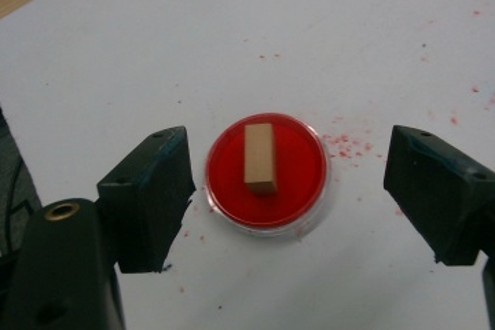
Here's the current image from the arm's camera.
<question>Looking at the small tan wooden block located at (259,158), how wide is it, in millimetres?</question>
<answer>17 mm</answer>
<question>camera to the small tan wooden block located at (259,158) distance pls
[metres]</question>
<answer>0.16 m</answer>
